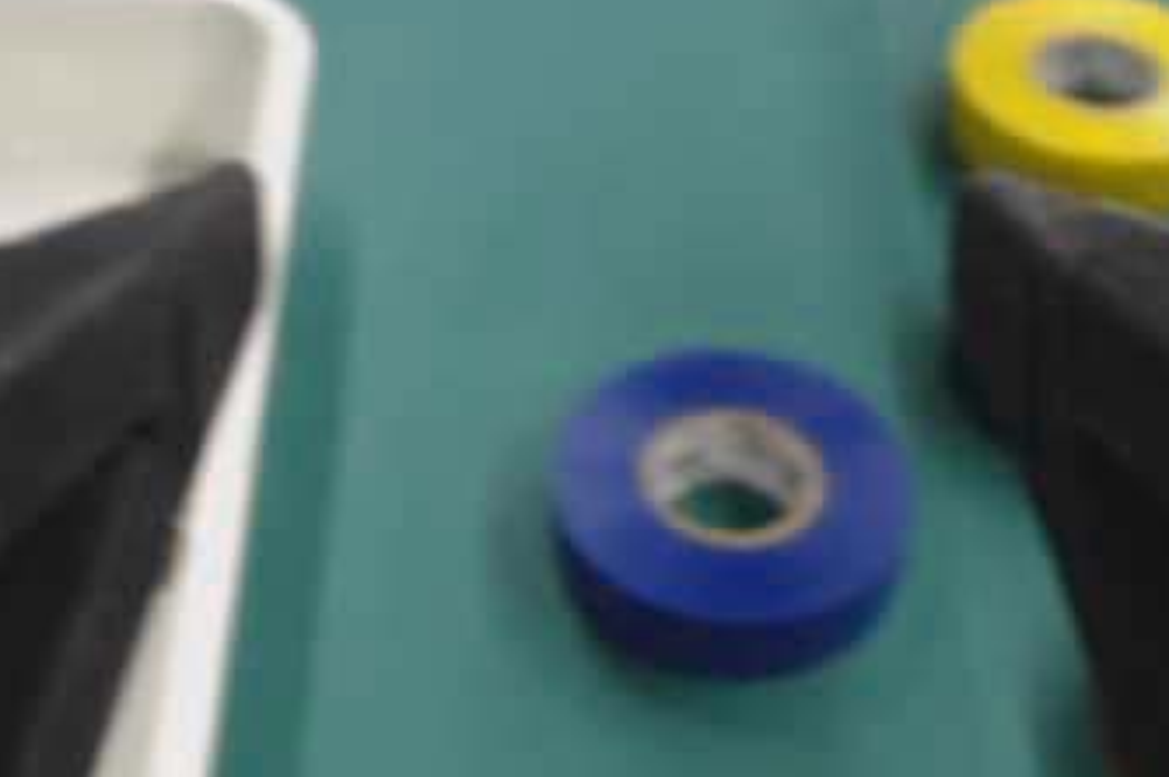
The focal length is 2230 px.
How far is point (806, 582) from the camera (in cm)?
43.5
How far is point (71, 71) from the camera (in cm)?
54.2
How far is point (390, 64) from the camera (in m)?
0.599
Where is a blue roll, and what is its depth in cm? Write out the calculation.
Position in the image: (726, 488)
Endpoints: (554, 516), (911, 516)
Apparent span = 911 - 554 = 357 px
Actual span ~ 7.2 cm
Depth = focal length * actual span / apparent span = 2230 * 7.2 / 357 = 45.0 cm
